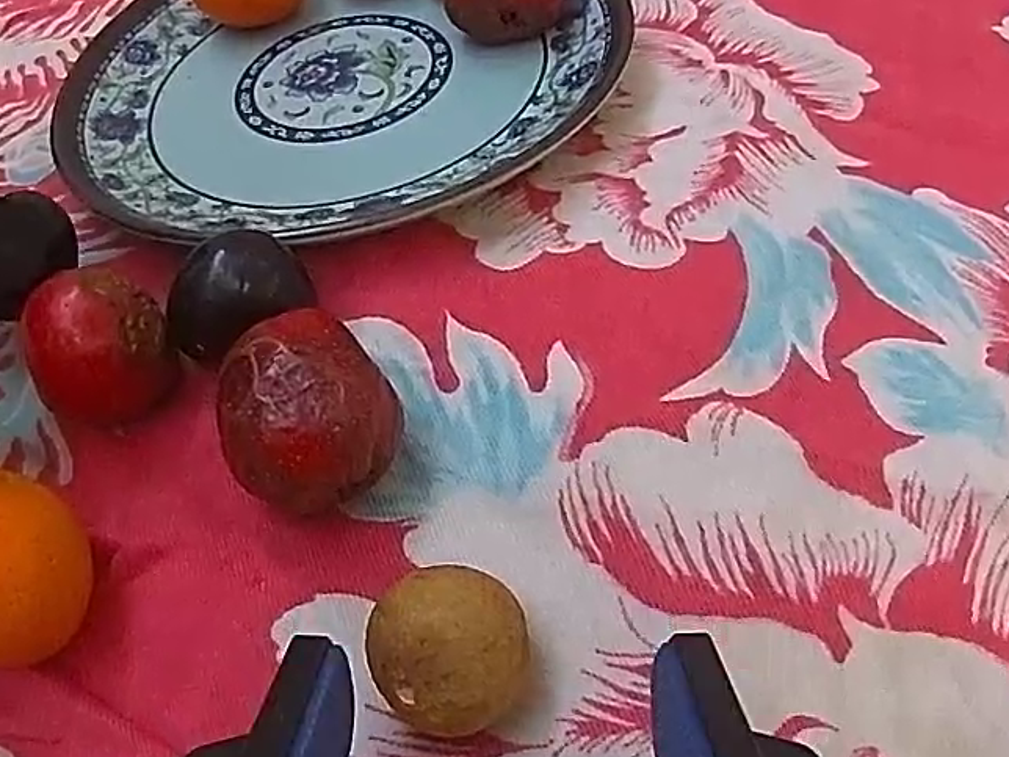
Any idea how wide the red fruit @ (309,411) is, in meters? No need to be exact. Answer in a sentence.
The red fruit @ (309,411) is approximately 0.03 meters in width.
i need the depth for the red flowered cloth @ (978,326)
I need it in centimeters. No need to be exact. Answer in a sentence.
The z-distance from the camera to the red flowered cloth @ (978,326) is 18 centimeters.
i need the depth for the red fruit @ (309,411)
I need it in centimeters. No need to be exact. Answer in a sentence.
The estimated depth of the red fruit @ (309,411) from the camera is 15 centimeters.
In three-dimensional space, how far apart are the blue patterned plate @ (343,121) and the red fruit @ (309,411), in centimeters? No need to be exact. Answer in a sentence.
Between the blue patterned plate @ (343,121) and the red fruit @ (309,411), the distance is 11 centimeters.
